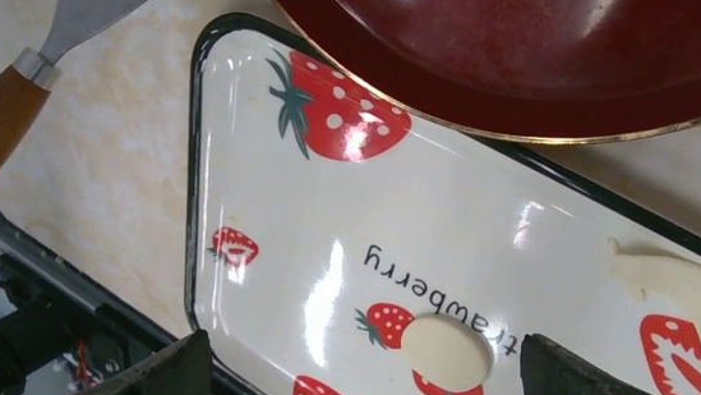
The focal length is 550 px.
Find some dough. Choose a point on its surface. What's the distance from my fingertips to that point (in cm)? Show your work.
Where the fingertips would meet: pixel (366, 344), depth ≈ 14.9 cm
Dough: pixel (446, 350), depth ≈ 31.2 cm
Ahead = object depth - fingertip depth = 31.2 - 14.9 = 16.3 cm
Right of the fingertips ≈ 4.1 cm
Down from the fingertips ≈ 2.6 cm
Straight-line distance = √(ahead² + right² + down²) = √(16.3² + 4.1² + 2.6²) = 17.0 cm
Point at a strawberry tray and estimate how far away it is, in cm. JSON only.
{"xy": [374, 220], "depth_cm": 29.9}
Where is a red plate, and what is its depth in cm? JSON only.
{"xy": [554, 50], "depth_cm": 21.3}
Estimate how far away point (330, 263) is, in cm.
33.2
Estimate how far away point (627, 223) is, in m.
0.227
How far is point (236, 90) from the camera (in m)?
0.303
